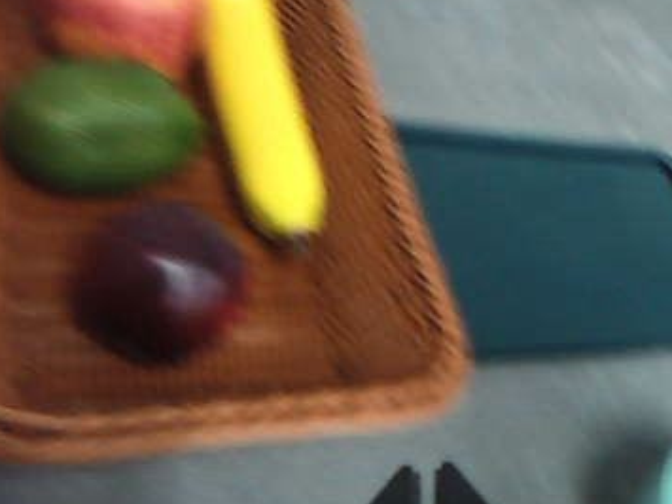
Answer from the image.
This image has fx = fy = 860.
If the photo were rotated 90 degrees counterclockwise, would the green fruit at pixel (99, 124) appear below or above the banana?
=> Below.
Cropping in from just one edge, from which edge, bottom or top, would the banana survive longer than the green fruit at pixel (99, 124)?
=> Bottom.
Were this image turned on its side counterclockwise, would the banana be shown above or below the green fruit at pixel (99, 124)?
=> Above.
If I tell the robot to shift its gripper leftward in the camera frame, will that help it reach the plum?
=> Yes.
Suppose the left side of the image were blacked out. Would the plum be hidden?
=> Yes.
